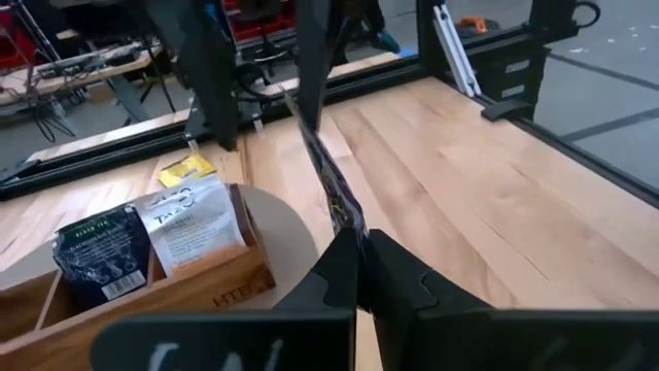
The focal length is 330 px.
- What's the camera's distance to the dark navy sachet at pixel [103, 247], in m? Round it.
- Estimated at 0.27 m.
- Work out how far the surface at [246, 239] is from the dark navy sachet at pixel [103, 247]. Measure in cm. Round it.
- Estimated: 12 cm.
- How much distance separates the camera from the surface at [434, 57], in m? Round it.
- Approximately 0.54 m.
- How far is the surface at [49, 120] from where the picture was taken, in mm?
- It's roughly 3075 mm from the lens.
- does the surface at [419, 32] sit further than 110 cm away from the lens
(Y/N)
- N
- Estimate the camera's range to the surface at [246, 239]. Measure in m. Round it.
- It's roughly 0.25 m from the lens.
